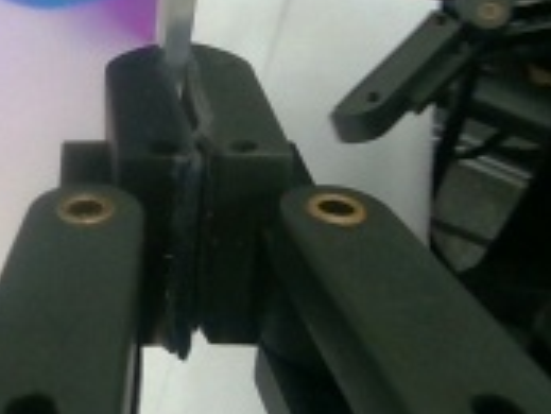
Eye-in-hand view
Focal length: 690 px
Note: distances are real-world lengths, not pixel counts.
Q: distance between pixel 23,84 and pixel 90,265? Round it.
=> I'd say 0.09m.
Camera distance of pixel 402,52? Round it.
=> Depth: 0.20m.
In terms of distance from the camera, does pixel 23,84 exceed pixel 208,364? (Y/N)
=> N
